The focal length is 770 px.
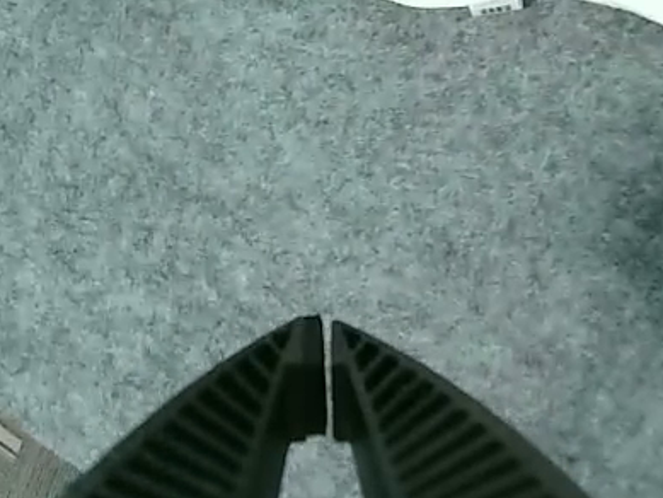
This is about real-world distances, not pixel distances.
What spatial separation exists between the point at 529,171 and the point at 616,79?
0.100 ft

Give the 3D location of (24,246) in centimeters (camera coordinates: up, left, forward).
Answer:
(0.1, 10.1, 26.0)

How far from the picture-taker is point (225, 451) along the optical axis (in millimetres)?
100

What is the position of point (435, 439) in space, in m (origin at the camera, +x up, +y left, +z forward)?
(-0.024, -0.013, 0.099)

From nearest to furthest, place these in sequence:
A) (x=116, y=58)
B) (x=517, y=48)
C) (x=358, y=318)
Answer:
(x=517, y=48), (x=358, y=318), (x=116, y=58)

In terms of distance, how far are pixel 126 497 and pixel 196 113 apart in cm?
15.6

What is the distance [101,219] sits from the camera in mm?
247

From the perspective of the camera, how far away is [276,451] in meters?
0.108

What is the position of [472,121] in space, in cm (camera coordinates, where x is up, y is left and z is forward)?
(3.3, -3.7, 19.8)

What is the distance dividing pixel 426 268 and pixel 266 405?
10.6cm

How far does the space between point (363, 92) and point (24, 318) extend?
0.451 ft

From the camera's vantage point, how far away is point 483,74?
196 millimetres

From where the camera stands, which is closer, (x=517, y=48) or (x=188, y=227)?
(x=517, y=48)

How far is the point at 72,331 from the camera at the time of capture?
25.4 cm

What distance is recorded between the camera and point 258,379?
0.381 feet

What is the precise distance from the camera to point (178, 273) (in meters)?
0.237

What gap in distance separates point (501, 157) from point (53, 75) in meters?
0.148

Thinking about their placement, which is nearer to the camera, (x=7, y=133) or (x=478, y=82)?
(x=478, y=82)

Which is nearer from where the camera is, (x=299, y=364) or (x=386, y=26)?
(x=299, y=364)

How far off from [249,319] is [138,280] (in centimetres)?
4.0

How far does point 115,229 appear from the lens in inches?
9.65

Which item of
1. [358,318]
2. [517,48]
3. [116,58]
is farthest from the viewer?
[116,58]

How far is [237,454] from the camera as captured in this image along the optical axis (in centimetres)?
9.9
